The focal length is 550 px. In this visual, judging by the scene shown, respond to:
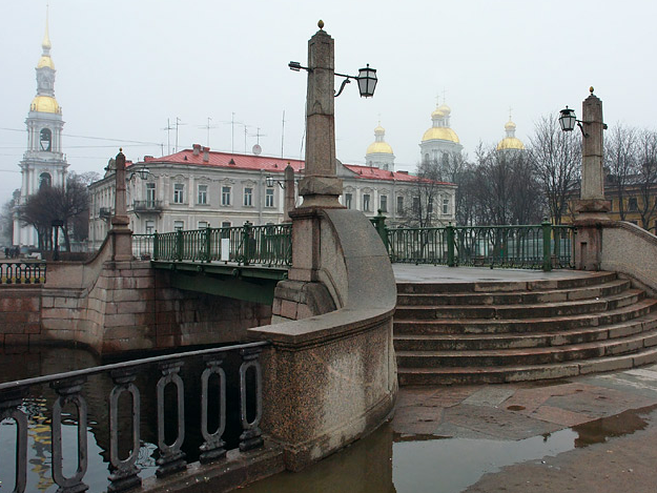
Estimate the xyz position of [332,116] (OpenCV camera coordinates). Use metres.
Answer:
(0.07, -2.09, 8.77)

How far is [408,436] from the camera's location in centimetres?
536

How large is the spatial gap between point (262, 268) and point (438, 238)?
6504mm

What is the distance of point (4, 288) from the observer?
2383 cm

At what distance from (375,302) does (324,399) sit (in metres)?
1.84

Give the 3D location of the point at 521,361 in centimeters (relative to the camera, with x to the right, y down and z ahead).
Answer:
(268, 158, 750)

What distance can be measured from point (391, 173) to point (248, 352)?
6194 cm

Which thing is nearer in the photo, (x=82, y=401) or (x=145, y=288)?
(x=82, y=401)

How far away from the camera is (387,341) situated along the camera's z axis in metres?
5.92

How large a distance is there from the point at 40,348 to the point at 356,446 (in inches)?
886

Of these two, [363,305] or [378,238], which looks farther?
[378,238]

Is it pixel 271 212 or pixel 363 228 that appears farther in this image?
pixel 271 212

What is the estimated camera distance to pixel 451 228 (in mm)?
15312

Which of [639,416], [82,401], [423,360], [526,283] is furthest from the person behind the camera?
[526,283]

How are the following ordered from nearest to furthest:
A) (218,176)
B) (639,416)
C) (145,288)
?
(639,416) < (145,288) < (218,176)

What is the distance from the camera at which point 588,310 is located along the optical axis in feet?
30.2

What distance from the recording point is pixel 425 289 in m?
9.04

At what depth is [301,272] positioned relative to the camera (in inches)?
329

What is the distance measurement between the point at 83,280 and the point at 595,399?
22.5 m

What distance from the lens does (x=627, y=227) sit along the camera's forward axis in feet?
39.8

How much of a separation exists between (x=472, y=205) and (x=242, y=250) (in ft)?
135

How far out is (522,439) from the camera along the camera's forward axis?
16.8 ft

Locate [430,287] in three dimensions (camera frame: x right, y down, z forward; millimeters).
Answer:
(1691, 678, 9023)
